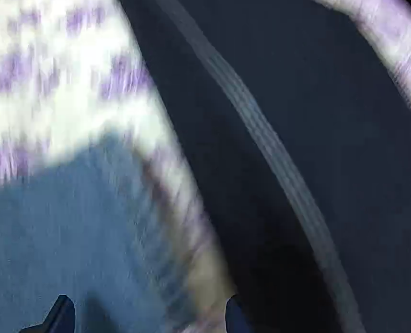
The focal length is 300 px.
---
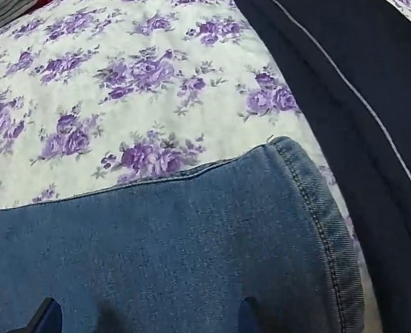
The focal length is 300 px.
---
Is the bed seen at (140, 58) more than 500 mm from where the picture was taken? No.
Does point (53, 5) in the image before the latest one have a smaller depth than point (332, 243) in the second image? No.
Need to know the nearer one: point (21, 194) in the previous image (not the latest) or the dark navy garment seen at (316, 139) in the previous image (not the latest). Point (21, 194) in the previous image (not the latest).
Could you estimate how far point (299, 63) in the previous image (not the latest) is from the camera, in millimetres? 227 mm.
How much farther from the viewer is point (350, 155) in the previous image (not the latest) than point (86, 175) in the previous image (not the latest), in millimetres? 42 mm.
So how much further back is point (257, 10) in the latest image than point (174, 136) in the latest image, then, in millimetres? 78 mm.
